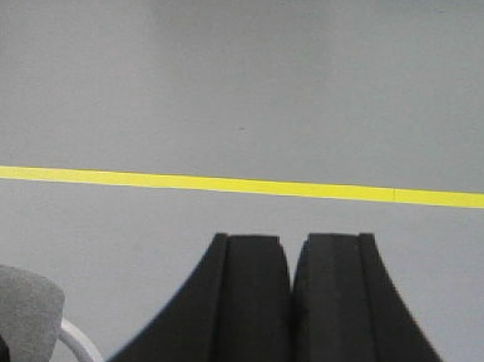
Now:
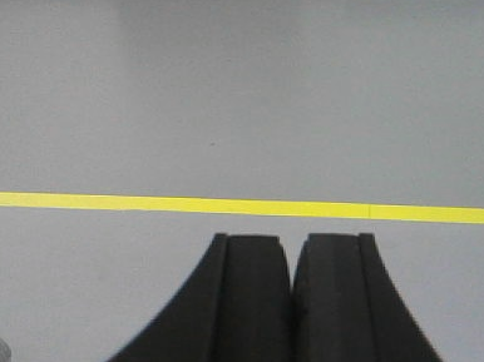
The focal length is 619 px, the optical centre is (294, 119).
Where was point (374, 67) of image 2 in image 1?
[401, 58]
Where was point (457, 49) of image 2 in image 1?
[483, 43]
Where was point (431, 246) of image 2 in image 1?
[453, 228]
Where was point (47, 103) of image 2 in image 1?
[85, 86]
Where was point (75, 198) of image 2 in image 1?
[113, 175]
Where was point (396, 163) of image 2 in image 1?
[421, 150]
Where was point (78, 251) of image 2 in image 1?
[115, 223]
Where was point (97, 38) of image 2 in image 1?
[132, 26]
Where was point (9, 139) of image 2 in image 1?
[50, 119]
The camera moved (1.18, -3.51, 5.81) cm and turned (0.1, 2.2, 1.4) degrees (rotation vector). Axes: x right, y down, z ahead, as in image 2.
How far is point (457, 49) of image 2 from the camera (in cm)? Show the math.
In image 1: (483, 43)
Lens distortion: small
Without the rotation = (483, 43) rotated by (-0.1, -2.2, -1.4) degrees = (455, 41)
Parallax in y = 41 - 49 = -8 px, too small to triangulate
Depth by eye: about 217.0 cm
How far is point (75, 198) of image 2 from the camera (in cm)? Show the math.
In image 1: (113, 175)
Lens distortion: small
Without the rotation = (113, 175) rotated by (-0.1, -2.2, -1.4) degrees = (88, 182)
Parallax in y = 182 - 198 = -16 px
Pixels from centre = 182 - 119 = 63 px
Depth = (focal length * move down - pixels from centre * move ahead) / parallax = (619 * (-3.51) - 63 * 5.81) / (-16) = (-2172.69 - 366.03) / (-16) = -2538.72 / (-16) = 158.7 cm
